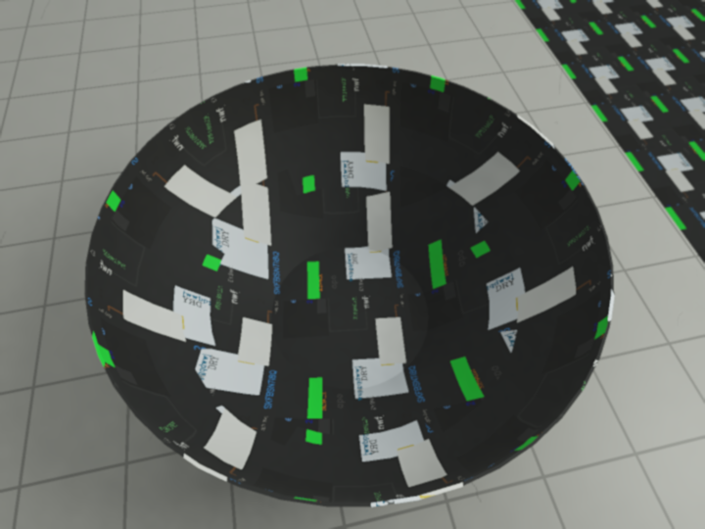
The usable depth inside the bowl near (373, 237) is 9.0 cm.
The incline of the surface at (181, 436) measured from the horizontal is 71°.
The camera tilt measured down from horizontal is 58°.
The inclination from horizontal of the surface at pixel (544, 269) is 60°.
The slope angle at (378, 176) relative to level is 47°.
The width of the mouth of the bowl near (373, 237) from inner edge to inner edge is 22.7 cm.
